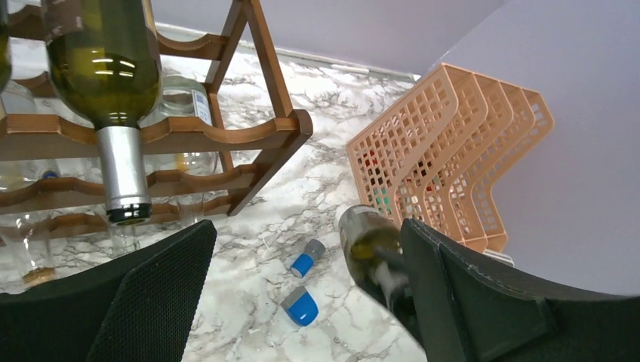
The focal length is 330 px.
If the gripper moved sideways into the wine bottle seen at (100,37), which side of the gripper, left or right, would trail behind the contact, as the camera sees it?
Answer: Right.
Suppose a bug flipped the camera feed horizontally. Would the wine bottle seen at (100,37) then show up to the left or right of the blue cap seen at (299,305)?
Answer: Right.
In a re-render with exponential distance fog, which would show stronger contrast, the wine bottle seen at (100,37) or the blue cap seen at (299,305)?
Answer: The wine bottle.
